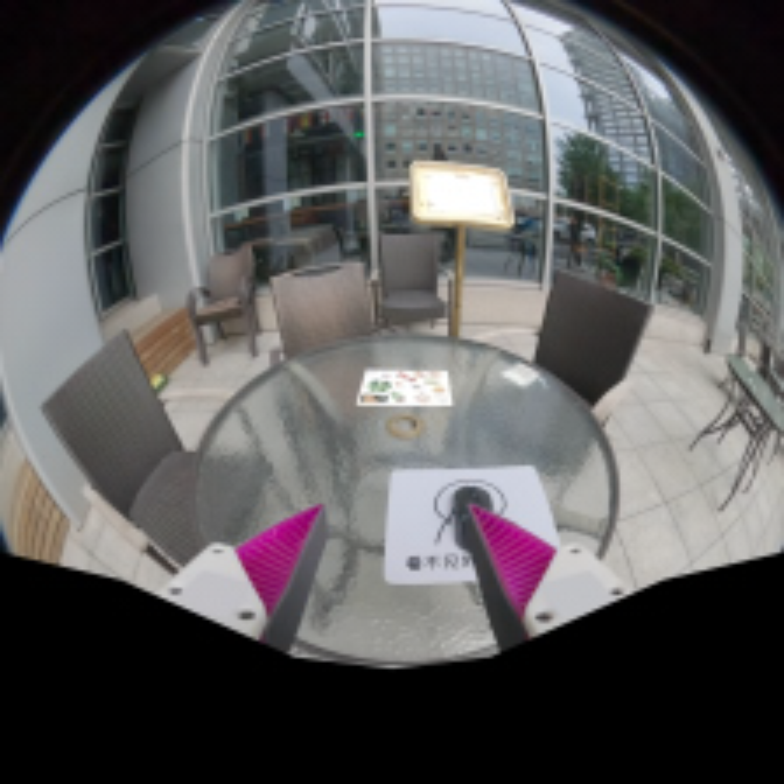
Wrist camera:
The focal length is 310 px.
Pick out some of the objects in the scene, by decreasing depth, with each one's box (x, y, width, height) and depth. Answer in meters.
1. brown wicker chair: [186, 245, 73, 119]; 2.686 m
2. brown wicker chair: [378, 234, 74, 92]; 2.630 m
3. wooden bench: [133, 308, 63, 66]; 2.374 m
4. brown wicker chair: [270, 262, 104, 95]; 1.487 m
5. brown wicker chair: [536, 270, 115, 154]; 1.137 m
6. gold sign stand: [410, 161, 104, 175]; 1.068 m
7. black metal table: [196, 336, 424, 329]; 0.613 m

